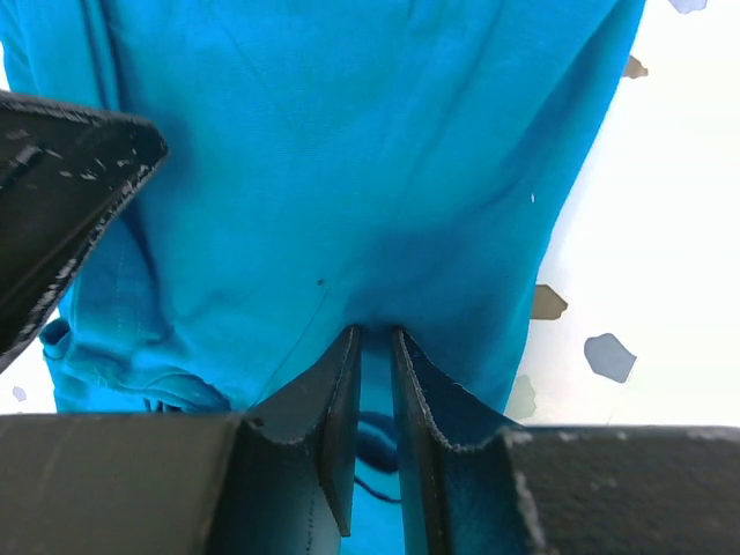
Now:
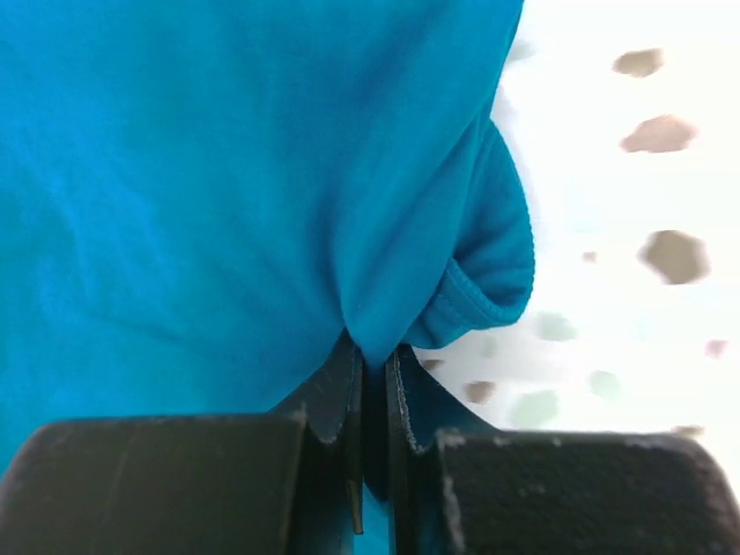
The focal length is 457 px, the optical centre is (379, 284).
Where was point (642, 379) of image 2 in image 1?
out of view
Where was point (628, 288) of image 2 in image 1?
out of view
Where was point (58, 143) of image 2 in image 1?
out of view
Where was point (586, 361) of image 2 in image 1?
out of view
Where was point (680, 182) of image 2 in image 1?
out of view
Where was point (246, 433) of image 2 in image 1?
on the gripper
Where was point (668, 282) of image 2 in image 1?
out of view
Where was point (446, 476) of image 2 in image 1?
on the gripper
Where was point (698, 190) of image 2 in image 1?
out of view
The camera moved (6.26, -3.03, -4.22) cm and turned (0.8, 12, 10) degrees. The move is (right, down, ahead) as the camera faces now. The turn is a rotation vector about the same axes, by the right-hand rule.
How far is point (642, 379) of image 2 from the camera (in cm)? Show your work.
Same point in image 1: out of view, so can't triangulate
Depth by eye ≈ 15.8 cm
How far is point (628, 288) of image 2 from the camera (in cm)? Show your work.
Same point in image 1: out of view, so can't triangulate
Depth by eye ≈ 14.7 cm
